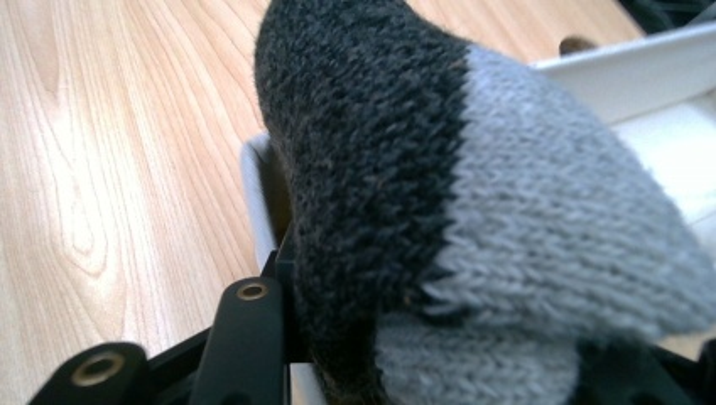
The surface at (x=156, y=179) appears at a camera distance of 21.4 cm.
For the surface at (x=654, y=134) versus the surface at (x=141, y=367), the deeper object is the surface at (x=654, y=134).
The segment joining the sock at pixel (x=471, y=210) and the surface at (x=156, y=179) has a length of 20.8 cm.
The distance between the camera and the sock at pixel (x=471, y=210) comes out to 5.5 cm.
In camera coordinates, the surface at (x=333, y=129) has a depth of 7.0 cm.
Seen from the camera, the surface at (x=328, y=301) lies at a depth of 6.7 cm.
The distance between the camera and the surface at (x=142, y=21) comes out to 25.2 cm.
